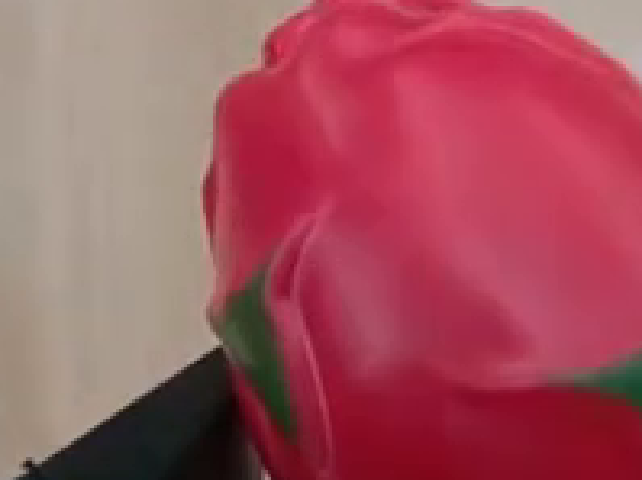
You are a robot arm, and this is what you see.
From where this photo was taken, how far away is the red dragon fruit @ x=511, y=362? 0.069 m
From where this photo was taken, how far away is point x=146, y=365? 0.219 m
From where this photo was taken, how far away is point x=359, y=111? 0.079 m
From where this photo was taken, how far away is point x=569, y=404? 0.069 m
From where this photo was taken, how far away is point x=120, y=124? 0.244 m
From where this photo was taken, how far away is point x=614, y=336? 0.069 m
